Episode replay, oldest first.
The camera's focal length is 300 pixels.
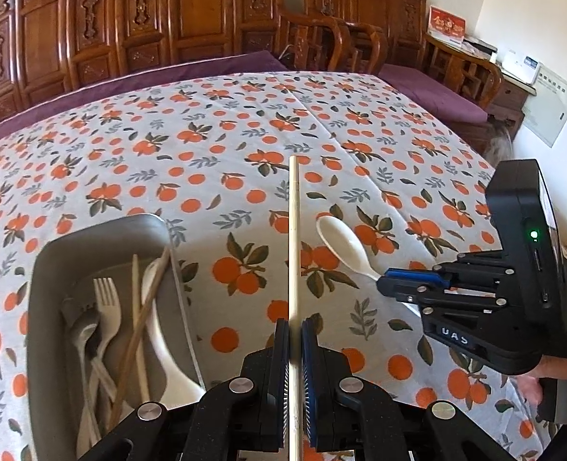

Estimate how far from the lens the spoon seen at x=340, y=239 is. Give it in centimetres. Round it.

26 cm

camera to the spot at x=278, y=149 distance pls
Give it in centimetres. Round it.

39 cm

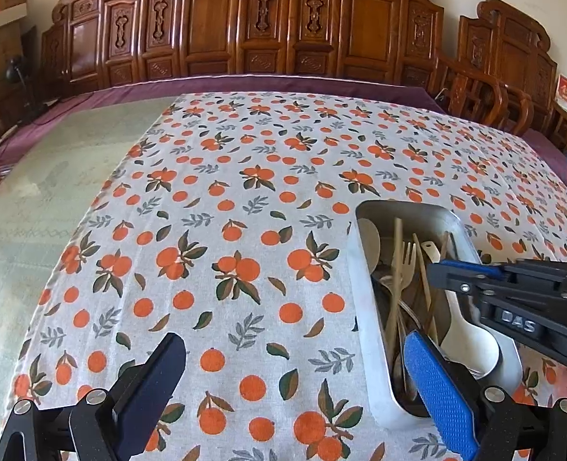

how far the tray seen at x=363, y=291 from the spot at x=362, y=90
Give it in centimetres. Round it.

107 cm

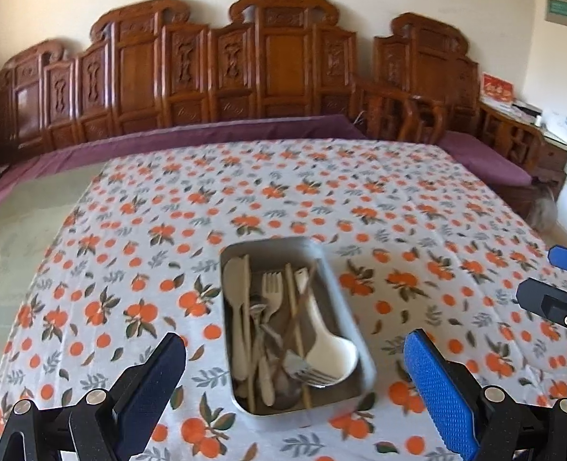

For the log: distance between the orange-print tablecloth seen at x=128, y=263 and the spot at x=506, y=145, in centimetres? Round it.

170 cm

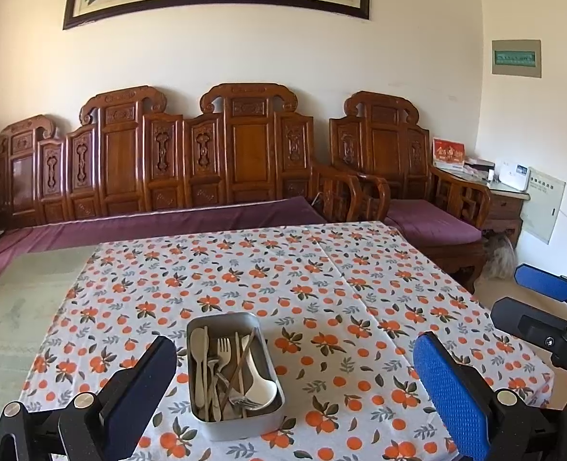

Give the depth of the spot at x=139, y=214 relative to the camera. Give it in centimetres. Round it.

140 cm

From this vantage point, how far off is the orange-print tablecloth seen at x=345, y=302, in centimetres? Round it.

61 cm

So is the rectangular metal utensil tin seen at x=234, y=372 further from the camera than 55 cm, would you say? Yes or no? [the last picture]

no

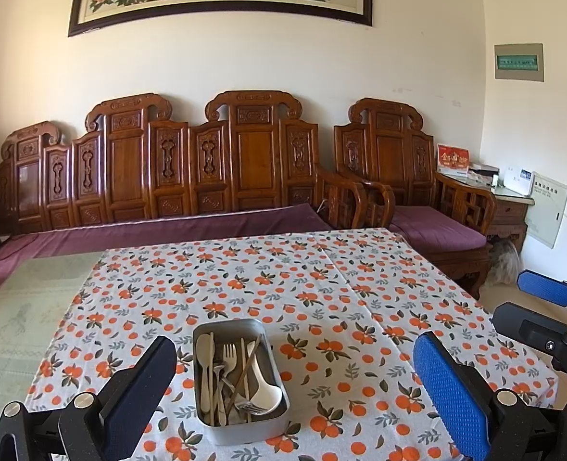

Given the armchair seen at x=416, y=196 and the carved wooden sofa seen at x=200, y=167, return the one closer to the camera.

the carved wooden sofa

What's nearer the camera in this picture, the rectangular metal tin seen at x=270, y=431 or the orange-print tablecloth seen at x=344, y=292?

the rectangular metal tin

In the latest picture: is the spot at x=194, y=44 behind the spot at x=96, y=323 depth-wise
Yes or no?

yes

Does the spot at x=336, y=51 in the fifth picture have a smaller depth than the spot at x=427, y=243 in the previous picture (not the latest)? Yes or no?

no

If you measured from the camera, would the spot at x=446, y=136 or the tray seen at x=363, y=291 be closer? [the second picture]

the tray seen at x=363, y=291

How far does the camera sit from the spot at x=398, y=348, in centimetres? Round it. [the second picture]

23 cm

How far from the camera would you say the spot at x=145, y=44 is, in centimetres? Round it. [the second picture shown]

111 cm

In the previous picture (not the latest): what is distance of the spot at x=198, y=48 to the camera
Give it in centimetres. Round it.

136 cm

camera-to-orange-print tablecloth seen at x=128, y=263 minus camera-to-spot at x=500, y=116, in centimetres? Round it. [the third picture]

-81 cm

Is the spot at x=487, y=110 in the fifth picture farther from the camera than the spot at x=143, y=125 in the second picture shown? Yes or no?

yes

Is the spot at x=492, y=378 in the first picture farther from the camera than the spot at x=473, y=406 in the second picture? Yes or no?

yes

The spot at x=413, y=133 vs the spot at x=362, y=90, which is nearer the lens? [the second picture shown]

the spot at x=413, y=133

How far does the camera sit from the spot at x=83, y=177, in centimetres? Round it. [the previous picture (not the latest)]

136 cm

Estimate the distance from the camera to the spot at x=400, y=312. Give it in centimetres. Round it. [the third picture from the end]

34 cm

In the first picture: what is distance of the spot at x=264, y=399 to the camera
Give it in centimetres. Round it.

7 cm

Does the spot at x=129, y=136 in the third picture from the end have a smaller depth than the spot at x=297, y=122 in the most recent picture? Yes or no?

yes

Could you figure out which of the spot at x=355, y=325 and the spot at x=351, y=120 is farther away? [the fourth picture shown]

the spot at x=351, y=120

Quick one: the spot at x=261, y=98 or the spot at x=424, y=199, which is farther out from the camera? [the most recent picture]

the spot at x=424, y=199

